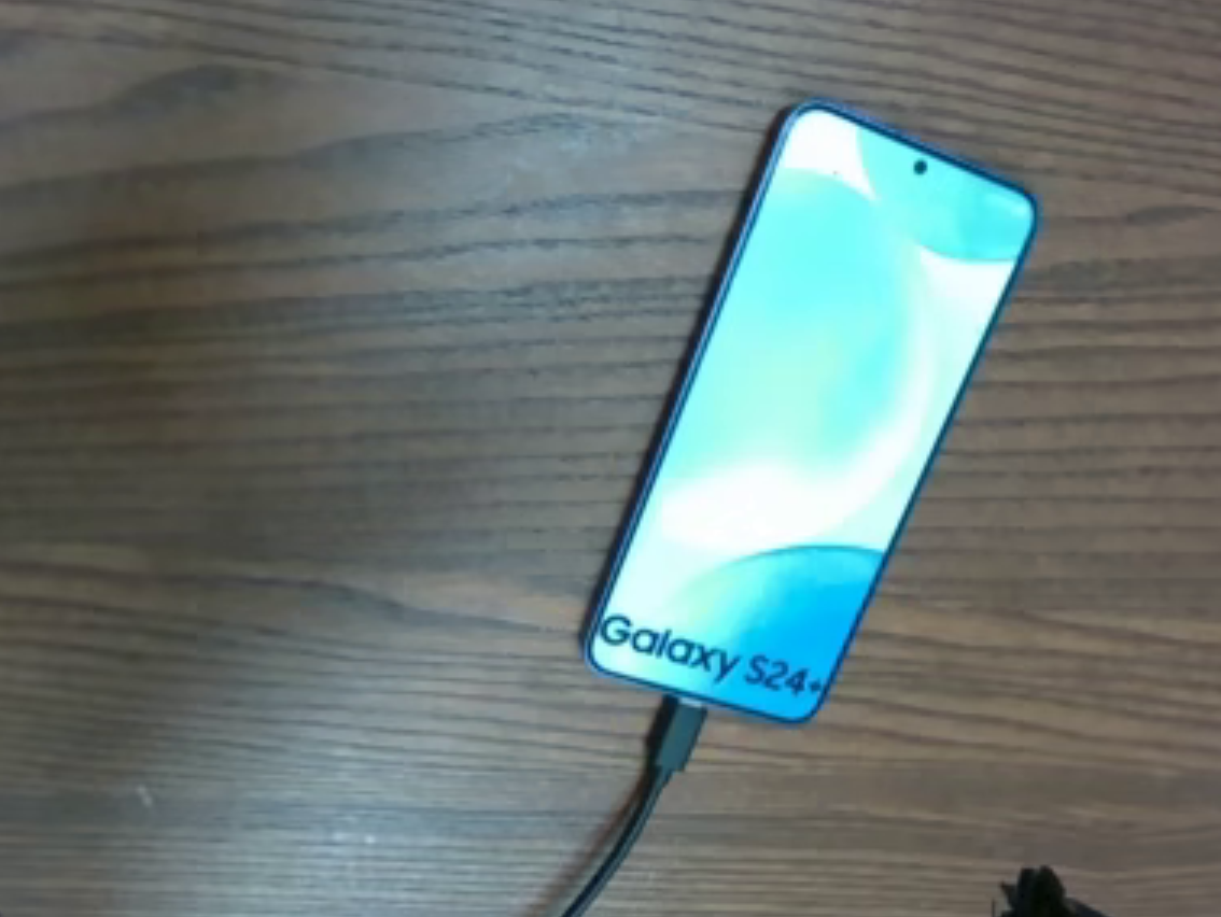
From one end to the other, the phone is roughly 161 mm.
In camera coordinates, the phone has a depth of 274 mm.
